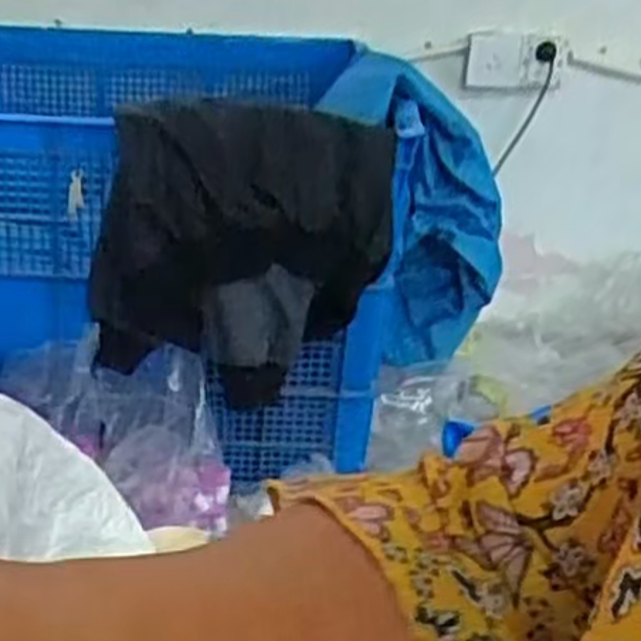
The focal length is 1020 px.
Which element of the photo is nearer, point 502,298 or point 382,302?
point 382,302

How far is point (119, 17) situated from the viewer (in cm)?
221.8

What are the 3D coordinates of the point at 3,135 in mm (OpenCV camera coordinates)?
(-389, -228, 1232)

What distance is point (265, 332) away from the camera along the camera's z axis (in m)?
1.267

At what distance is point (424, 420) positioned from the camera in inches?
63.55

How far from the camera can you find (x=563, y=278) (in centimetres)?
198.9

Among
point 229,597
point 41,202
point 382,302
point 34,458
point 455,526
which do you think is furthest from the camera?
point 382,302

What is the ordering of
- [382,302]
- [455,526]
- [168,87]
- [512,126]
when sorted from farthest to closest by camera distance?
[512,126] → [168,87] → [382,302] → [455,526]

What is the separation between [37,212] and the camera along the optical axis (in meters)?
1.292

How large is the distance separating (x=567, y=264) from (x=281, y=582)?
5.829 ft

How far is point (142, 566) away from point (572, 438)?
0.134 meters

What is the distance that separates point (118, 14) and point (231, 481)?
122.4 centimetres

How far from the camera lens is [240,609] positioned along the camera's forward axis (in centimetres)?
26.8

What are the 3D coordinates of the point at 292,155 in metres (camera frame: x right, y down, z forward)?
(-0.035, -0.199, 1.246)

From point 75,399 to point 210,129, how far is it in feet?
1.321

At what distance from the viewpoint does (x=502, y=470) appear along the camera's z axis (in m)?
0.332

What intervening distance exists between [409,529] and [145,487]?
101.3 centimetres

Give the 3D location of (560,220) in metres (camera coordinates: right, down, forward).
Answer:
(0.447, -0.185, 1.972)

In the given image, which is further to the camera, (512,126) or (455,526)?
(512,126)

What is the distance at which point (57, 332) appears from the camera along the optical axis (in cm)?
129.2

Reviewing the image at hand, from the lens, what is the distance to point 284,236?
51.38 inches

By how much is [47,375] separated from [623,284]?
3.860ft

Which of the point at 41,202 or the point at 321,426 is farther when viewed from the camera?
the point at 321,426
